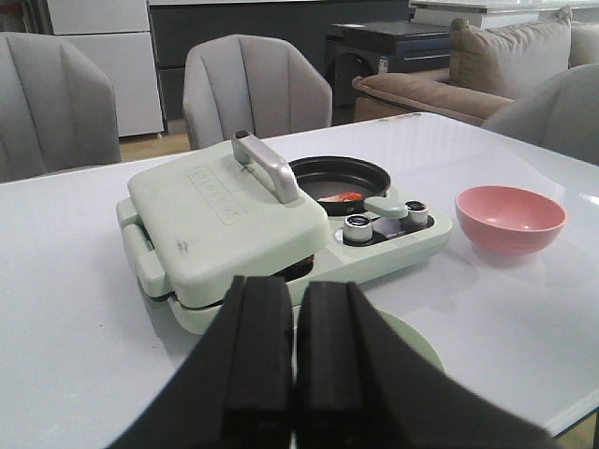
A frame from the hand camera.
the spot at (14,80) z-depth	1512 millimeters
closer: the spot at (158,271) or the spot at (569,113)	the spot at (158,271)
the spot at (489,161) camera distance	912 millimeters
